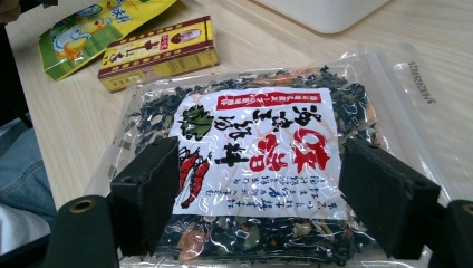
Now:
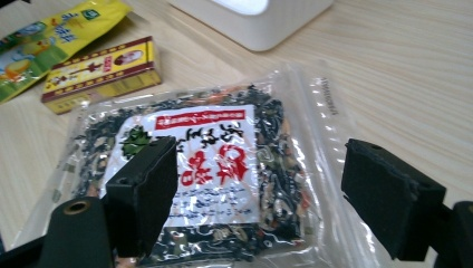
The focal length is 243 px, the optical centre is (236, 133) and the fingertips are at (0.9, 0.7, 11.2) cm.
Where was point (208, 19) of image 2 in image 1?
[268, 1]
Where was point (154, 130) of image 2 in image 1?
[216, 109]
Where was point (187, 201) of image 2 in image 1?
[259, 189]
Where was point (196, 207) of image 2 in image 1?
[270, 196]
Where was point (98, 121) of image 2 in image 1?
[154, 99]
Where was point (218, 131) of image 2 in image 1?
[290, 114]
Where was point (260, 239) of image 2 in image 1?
[350, 240]
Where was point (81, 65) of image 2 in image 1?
[138, 43]
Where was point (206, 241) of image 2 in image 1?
[284, 236]
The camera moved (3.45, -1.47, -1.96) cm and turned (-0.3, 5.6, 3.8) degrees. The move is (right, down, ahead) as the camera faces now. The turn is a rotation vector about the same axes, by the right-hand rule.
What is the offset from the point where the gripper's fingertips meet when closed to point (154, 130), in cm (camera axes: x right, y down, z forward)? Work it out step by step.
In image 1: (216, 109)
Lens distortion: small
Without the rotation = (216, 109) rotated by (0.3, -5.6, -3.8) degrees = (190, 110)
Disparity in x = 190 − 154 = 36 px
Pixels from centre = 190 − 236 = -46 px
Depth = (focal length × move right − pixels from centre × move ahead) / disparity = (243 × 3.45 − (-46) × (-1.96)) / 36 = (838.35 − 90.16) / 36 = 748.19 / 36 = 20.8 cm
Right of the camera = (x − centre x) × depth / focal length = (154 − 236) × 20.8 / 243 = -7.0 cm
Down from the camera = (y − centre y) × depth / focal length = (130 − 133) × 20.8 / 243 = -0.3 cm
Offset = (right, down, depth) − fingertips = (-7.0, -0.3, 20.8) − (0.9, 0.7, 11.2) = (-7.9, -1.0, 9.6) cm
Between the fingers? no
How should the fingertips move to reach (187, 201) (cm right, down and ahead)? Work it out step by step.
In image 1: (259, 189)
Lens distortion: small
Without the rotation = (259, 189) rotated by (0.3, -5.6, -3.8) degrees = (239, 187)
Disparity in x = 239 − 187 = 52 px
Pixels from centre = 239 − 236 = 3 px
Depth = (focal length × move right − pixels from centre × move ahead) / disparity = (243 × 3.45 − 3 × (-1.96)) / 52 = (838.35 − (-5.88)) / 52 = 844.23 / 52 = 16.2 cm
Right of the camera = (x − centre x) × depth / focal length = (187 − 236) × 16.2 / 243 = -3.3 cm
Down from the camera = (y − centre y) × depth / focal length = (201 − 133) × 16.2 / 243 = 4.5 cm
Offset = (right, down, depth) − fingertips = (-3.3, 4.5, 16.2) − (0.9, 0.7, 11.2) = (-4.2, 3.8, 5.0) cm
Between the fingers? no
